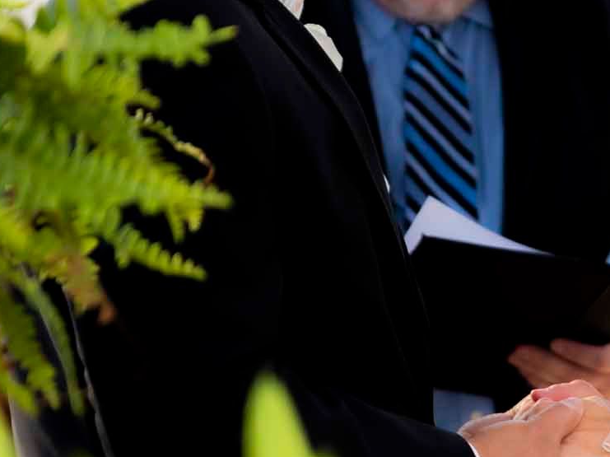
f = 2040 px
what is distance of the blue striped tie to the camera
[1] 5.27 m
[2] 3.46 m
[3] 1.49 m
[4] 2.27 m
[4] 2.27 m
Depth of the black binder from the viewer?
[1] 1.01 m
[2] 4.01 m
[3] 2.01 m
[3] 2.01 m
What distance separates pixel (104, 100) from the camera?
[1] 2.53 m
[2] 0.62 m
[3] 5.08 m
[4] 1.26 m
[4] 1.26 m
Please determine how far apart the blue striped tie near (436, 129) and pixel (151, 306) are.
[1] 0.40 m
[2] 0.60 m
[2] 0.60 m
So is pixel (251, 52) further from the camera than 1 m, would you say?
[1] No
[2] Yes
[2] Yes
How far does pixel (151, 306) lie from the point of view of this shot?
[1] 1.77 m
[2] 0.81 m
[3] 3.87 m
[1] 1.77 m
